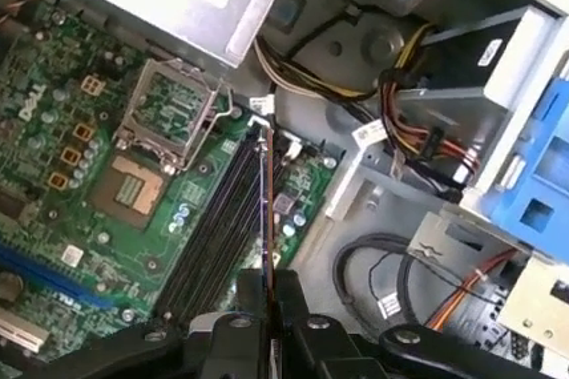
Could you tell me the width of the processor chip at (128, 190)?
4.2 centimetres
Give me the range from the camera to the processor chip at (128, 190).
35.4 centimetres
